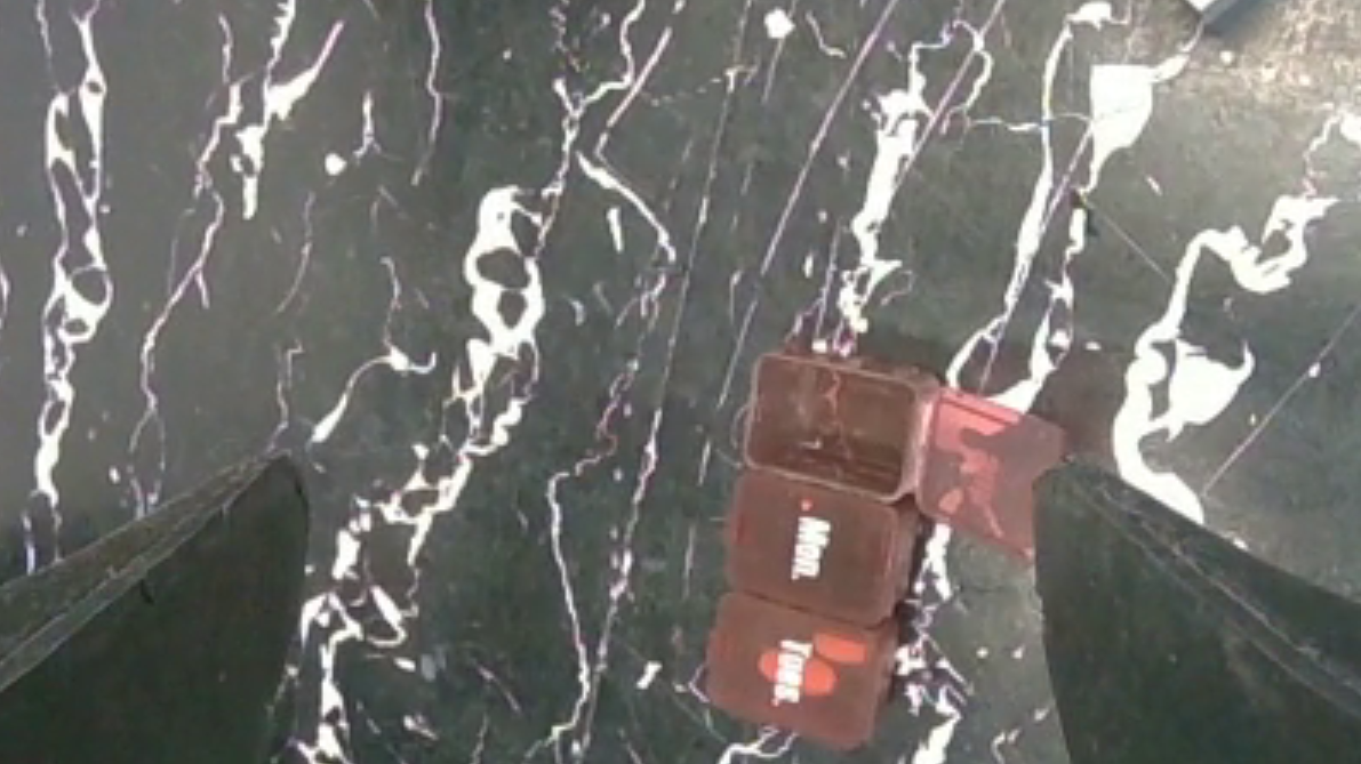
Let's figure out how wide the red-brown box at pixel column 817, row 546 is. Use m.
0.028 m
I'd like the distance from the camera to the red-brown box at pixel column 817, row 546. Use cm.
29.7 cm
